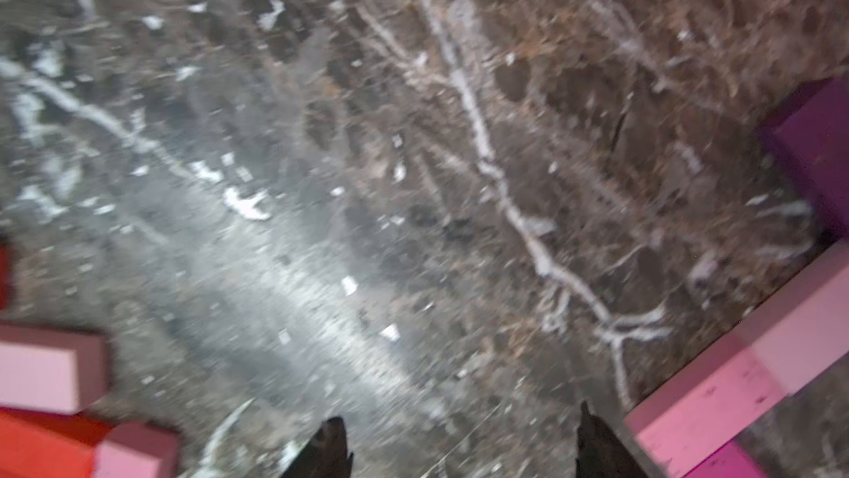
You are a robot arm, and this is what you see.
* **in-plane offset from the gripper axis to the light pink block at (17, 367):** Left by 200 mm / down by 49 mm
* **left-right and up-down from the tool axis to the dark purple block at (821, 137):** Right by 140 mm / up by 44 mm
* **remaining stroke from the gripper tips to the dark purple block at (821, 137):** 86 mm
